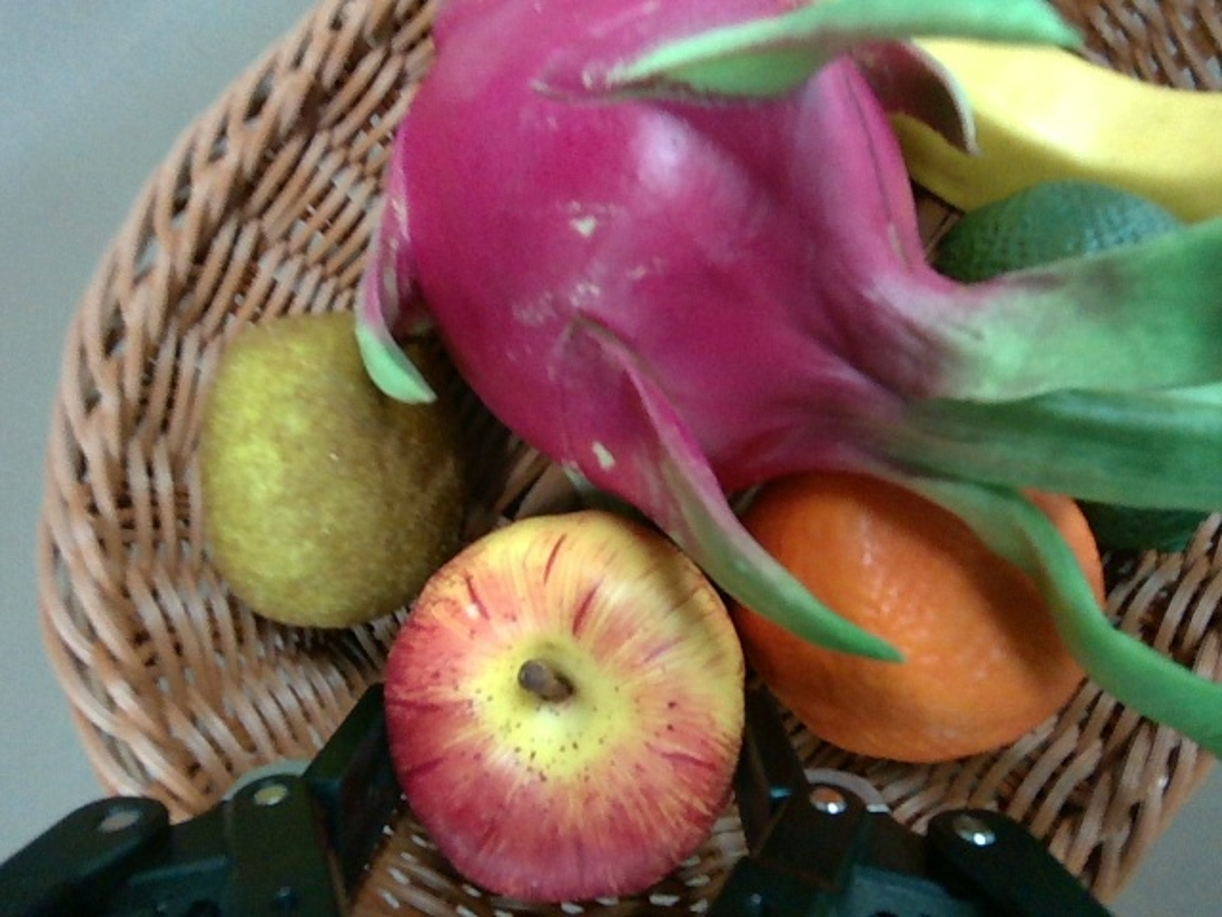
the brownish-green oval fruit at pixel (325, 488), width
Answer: It's about 0.054 m across.
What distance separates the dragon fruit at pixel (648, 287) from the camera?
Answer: I'd estimate 0.112 m.
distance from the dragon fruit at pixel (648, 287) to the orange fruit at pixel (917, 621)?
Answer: Estimated: 0.075 m.
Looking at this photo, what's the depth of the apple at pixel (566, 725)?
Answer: Depth: 0.126 m.
